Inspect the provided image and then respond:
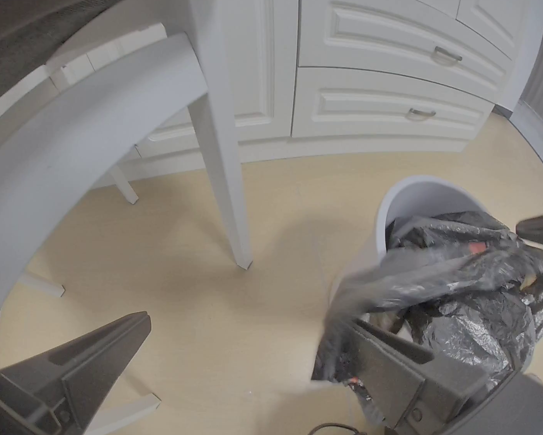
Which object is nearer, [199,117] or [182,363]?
[199,117]

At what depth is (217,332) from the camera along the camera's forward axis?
0.33m

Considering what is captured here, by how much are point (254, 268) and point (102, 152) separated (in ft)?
1.22

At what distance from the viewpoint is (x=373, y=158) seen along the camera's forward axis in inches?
23.68

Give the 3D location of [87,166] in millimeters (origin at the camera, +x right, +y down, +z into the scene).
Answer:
(-74, -22, 59)

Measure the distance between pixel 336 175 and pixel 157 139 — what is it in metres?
0.48

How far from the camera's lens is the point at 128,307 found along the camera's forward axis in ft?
1.12

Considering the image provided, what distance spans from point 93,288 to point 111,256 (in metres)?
0.09

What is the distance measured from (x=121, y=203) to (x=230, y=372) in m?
0.52

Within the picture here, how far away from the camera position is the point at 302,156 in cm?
58.7

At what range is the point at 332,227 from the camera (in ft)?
1.53

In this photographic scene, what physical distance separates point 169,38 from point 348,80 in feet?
1.46

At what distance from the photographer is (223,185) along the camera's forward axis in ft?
0.63

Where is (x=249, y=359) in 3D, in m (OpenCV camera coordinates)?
(-0.031, 0.255, 0.311)

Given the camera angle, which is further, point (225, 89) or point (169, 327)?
point (169, 327)

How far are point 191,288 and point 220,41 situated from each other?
15.82 inches

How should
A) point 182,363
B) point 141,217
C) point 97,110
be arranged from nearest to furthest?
1. point 97,110
2. point 182,363
3. point 141,217

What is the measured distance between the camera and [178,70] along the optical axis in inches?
3.30

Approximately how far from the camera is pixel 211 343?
0.32 m

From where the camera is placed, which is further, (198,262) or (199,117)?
(198,262)

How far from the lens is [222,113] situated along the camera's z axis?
133mm

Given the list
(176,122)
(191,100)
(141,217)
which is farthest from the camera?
(141,217)

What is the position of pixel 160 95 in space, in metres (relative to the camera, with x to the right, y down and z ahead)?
(-0.053, -0.062, 0.080)
